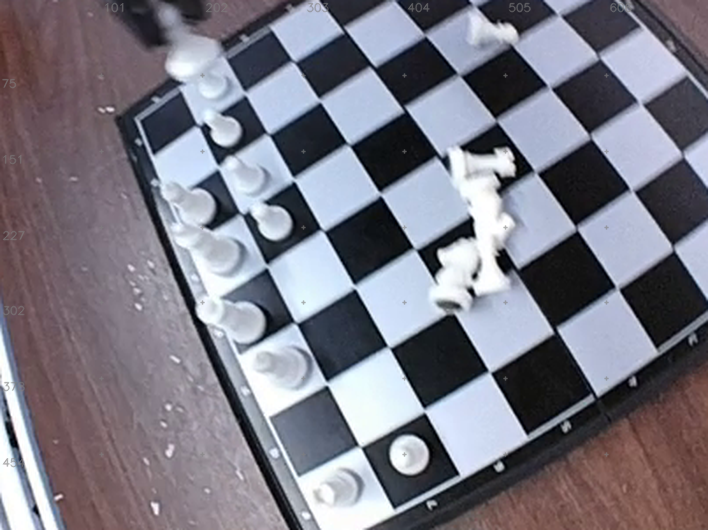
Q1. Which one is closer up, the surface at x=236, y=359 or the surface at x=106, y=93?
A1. surface at x=236, y=359

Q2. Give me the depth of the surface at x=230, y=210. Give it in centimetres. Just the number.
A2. 29.4

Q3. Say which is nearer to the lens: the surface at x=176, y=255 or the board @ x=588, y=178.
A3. board @ x=588, y=178

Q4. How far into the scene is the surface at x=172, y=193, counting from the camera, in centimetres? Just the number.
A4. 27.3

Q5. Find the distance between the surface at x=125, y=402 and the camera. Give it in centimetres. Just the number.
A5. 30.1

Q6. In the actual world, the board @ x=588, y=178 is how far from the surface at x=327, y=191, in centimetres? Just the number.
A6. 12.1

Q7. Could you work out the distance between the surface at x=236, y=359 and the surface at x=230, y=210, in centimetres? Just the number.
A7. 7.5

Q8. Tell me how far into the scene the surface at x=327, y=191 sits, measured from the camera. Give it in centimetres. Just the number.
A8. 28.2

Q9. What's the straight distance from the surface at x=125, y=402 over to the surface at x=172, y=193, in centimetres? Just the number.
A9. 11.9

